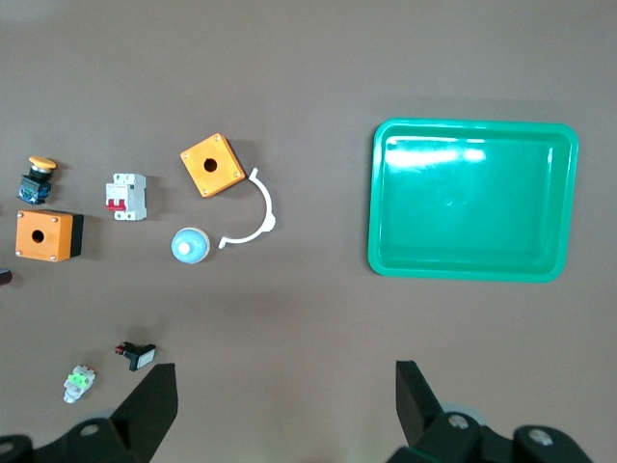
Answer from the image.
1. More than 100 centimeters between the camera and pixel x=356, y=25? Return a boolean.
False
